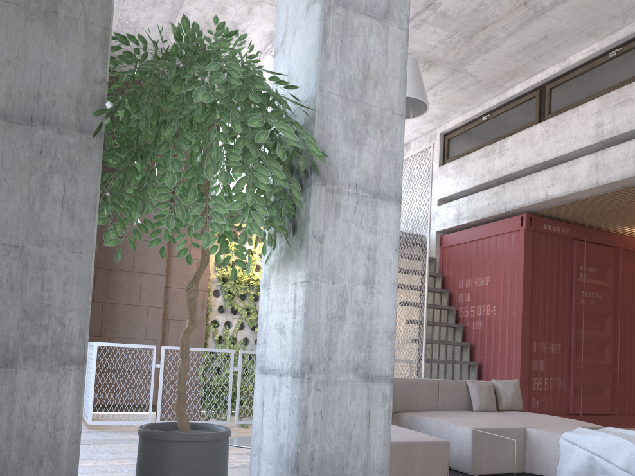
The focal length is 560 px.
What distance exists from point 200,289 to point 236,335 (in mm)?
1007

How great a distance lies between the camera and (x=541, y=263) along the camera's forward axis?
8.31m

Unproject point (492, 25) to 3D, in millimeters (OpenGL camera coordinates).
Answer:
(2139, 2562, -7374)

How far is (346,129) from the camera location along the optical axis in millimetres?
2276

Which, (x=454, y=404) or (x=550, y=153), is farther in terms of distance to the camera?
(x=550, y=153)

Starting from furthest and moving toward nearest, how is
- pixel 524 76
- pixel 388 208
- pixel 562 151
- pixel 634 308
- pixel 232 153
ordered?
pixel 634 308, pixel 524 76, pixel 562 151, pixel 388 208, pixel 232 153

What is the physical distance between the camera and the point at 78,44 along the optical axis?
1875mm

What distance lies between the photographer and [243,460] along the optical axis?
4845 mm

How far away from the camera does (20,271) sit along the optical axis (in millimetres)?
1674

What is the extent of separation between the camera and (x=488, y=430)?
4600 millimetres

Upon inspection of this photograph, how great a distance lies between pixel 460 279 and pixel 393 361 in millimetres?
7369

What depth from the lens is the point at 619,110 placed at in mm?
7083

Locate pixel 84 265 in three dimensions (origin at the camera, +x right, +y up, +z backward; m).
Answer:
(-0.72, -0.09, -1.76)

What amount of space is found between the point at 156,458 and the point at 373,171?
1.35 m

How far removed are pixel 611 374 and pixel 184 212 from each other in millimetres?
8674

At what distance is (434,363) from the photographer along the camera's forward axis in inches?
367

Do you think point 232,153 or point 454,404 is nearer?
point 232,153

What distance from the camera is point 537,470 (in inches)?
181

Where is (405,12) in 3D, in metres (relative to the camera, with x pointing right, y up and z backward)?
(0.36, 0.92, -2.50)

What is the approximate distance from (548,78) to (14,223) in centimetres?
802

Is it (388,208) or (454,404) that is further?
(454,404)

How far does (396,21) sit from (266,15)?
5.37m

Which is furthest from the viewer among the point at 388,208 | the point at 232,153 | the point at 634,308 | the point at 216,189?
the point at 634,308
